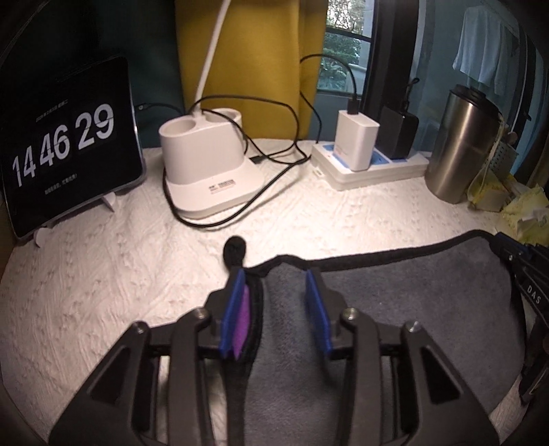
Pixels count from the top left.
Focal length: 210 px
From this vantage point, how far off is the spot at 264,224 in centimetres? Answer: 19.1
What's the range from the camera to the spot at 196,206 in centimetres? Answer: 19.0
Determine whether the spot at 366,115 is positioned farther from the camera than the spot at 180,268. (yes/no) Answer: yes
